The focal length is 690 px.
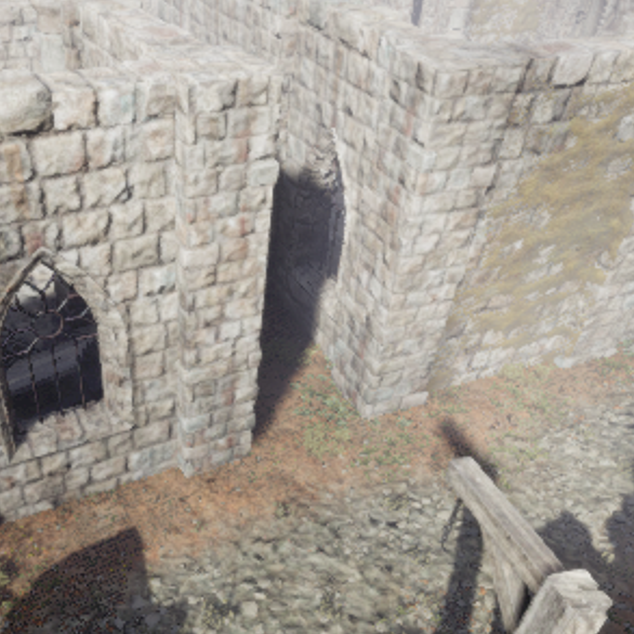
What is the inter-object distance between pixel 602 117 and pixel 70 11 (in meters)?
8.60

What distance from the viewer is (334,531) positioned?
435 inches

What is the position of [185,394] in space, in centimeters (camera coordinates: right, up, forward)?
(-211, -126, 1084)

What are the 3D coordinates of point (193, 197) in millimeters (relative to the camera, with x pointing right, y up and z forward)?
(-1621, 1441, 9176)

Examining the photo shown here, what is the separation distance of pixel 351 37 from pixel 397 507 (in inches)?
308

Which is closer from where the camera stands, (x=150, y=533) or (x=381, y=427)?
(x=150, y=533)

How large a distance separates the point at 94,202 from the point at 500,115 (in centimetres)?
605

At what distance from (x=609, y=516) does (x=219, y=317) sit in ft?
23.8

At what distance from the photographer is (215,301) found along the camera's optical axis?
10.2 meters

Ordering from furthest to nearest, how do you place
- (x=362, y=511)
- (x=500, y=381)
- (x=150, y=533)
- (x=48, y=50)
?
(x=500, y=381), (x=48, y=50), (x=362, y=511), (x=150, y=533)

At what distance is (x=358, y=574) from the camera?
406 inches

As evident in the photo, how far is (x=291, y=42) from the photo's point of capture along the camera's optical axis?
1464 cm

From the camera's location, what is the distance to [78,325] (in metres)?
14.7

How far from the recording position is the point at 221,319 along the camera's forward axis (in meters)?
10.4

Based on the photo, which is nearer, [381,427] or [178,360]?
[178,360]

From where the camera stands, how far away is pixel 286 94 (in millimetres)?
15110

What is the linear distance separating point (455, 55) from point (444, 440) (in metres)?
6.27

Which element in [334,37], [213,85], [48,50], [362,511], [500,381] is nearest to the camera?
[213,85]

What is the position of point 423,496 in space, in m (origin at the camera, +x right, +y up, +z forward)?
(1.77, -3.11, 11.90)

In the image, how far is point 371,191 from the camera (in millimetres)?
12383

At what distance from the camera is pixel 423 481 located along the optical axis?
1229cm

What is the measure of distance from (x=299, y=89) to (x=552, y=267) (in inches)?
232

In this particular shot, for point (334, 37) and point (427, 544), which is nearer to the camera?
point (427, 544)
